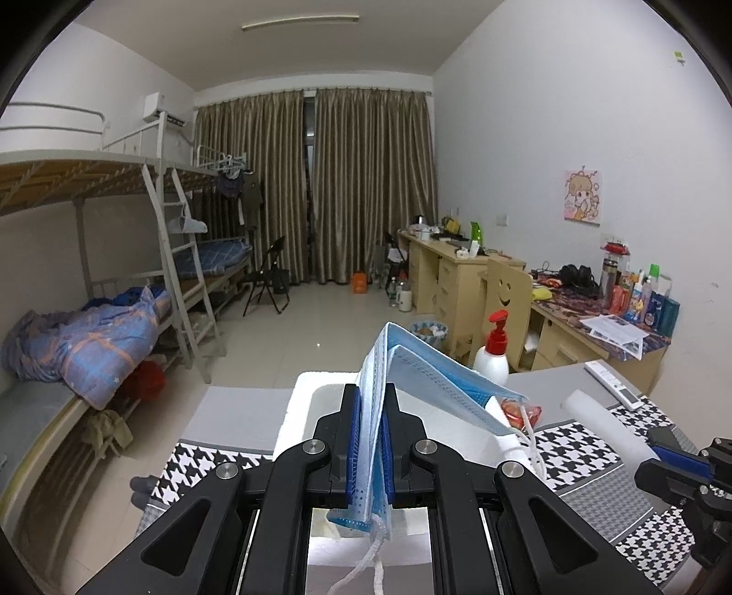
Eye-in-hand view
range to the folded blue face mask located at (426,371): 128 mm
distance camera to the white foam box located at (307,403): 220 mm
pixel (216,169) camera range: 2252 mm
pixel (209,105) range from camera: 2650 mm
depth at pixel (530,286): 964 mm
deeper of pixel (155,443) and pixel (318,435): pixel (155,443)
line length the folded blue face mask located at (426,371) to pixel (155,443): 1680 mm
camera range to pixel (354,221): 3589 mm
